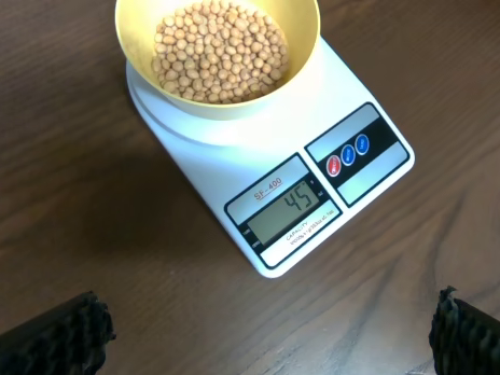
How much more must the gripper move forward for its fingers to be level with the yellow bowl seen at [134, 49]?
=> 5.8 inches ahead.
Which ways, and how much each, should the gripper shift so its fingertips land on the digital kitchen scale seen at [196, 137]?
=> Roughly 2.0 inches left, 0.2 inches up and 6.0 inches forward.
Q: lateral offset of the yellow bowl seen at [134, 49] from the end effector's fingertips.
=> About 3.2 inches left.
